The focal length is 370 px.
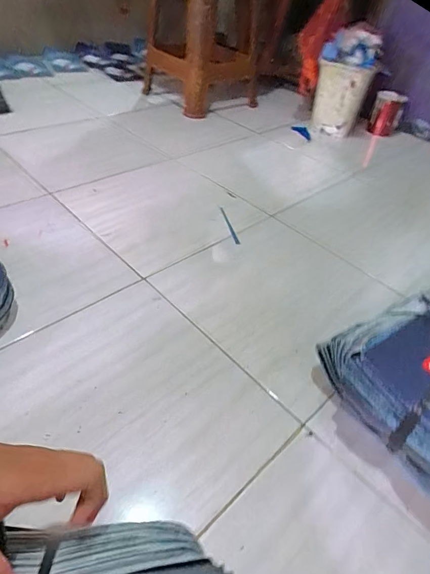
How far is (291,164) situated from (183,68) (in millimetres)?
573

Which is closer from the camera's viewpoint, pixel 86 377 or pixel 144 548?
pixel 144 548

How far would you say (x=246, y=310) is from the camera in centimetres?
70.4

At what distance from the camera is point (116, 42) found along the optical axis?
1779 mm

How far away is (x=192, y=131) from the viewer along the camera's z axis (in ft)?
4.077

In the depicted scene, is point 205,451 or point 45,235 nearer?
point 205,451

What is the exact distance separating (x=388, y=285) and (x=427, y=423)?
16.11 inches

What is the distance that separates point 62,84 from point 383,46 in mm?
1175

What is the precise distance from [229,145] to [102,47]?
1.179 m

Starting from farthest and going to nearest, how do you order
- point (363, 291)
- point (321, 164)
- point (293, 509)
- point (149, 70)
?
point (149, 70)
point (321, 164)
point (363, 291)
point (293, 509)

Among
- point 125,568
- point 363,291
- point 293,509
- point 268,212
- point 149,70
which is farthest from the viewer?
point 149,70

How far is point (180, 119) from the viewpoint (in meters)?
1.283

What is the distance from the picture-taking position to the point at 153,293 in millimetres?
699

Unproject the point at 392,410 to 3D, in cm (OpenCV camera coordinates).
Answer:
(21.9, 15.3, 45.6)

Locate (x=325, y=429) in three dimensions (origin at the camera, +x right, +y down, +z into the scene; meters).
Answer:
(0.163, 0.210, 0.544)

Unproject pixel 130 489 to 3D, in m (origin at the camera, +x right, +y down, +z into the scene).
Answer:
(-0.106, 0.254, 0.463)

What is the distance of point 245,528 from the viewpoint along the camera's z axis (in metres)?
0.445

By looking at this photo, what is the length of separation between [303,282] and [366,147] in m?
0.800

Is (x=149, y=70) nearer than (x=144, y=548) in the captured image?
No

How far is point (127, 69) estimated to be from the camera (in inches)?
65.33

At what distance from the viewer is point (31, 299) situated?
675 millimetres

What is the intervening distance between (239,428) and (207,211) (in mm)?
550

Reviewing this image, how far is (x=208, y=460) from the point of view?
1.626ft
